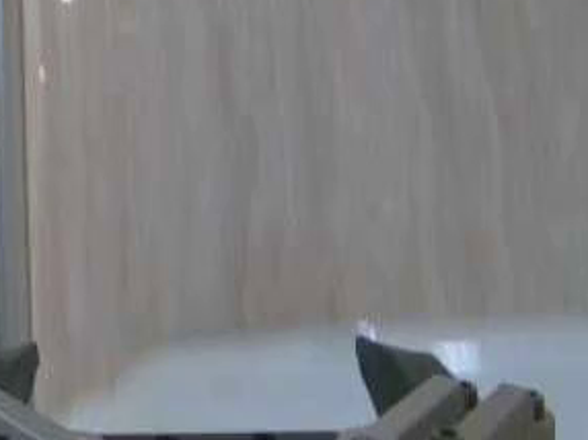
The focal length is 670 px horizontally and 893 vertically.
the surface at (68,371) to the surface at (498,301) straight line	0.511 m.
the surface at (15,31) camera range	0.953 m.
the surface at (91,272) → the surface at (15,31) length	0.333 m.
depth diff the surface at (138,91) - the surface at (498,301)	0.216 m.
point-to-point distance the surface at (447,85)–the surface at (13,40)	0.640 m.
distance camera to the surface at (68,371)	0.828 m.
the surface at (13,40) depth	0.951 m.
measured depth of the surface at (91,272)	0.832 m.
